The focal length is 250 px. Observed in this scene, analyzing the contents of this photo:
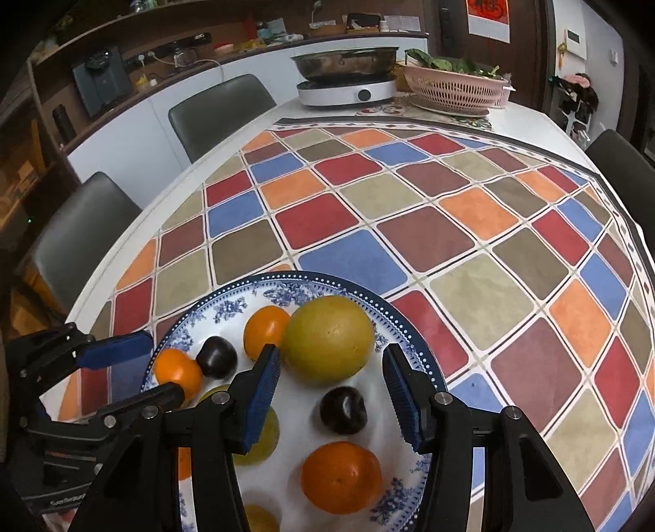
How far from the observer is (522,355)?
133 millimetres

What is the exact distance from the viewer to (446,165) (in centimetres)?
27.8

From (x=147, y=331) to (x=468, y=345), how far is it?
0.28 metres

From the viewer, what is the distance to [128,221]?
1.801 ft

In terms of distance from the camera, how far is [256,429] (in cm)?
7.3

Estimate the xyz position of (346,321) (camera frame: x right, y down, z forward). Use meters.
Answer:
(0.008, 0.020, 0.124)

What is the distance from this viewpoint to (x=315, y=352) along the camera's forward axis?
0.12 metres

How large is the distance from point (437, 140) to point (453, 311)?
0.30 metres

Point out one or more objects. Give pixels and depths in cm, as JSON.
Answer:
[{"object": "metal pan", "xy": [346, 65], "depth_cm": 37.8}, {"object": "chequered multicoloured tablecloth", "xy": [470, 228], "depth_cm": 20.7}, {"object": "blue-patterned white plate", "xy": [409, 327], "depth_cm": 14.7}]

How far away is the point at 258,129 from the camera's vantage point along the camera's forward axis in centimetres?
47.4

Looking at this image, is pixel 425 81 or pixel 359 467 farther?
pixel 425 81

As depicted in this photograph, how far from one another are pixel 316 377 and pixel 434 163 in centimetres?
29.2

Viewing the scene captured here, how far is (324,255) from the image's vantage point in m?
0.21

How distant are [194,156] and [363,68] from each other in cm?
49.1

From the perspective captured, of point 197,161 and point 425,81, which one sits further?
point 197,161

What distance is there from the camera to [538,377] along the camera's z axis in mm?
121

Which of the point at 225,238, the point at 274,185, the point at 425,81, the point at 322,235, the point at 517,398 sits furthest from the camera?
the point at 425,81

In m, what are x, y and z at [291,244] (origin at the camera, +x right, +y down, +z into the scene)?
(-0.036, -0.034, 0.226)
